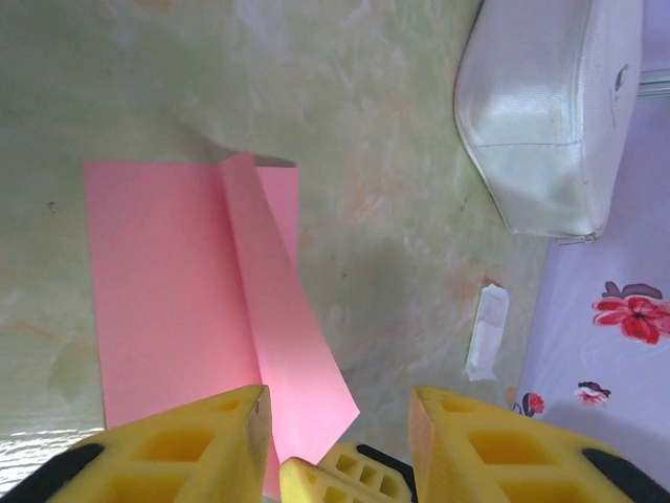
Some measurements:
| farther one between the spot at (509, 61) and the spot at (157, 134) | spot at (509, 61) |
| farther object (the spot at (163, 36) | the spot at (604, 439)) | spot at (604, 439) |
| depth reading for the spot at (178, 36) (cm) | 15.2 |
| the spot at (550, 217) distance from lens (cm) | 41.0 |
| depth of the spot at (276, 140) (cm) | 19.6 |
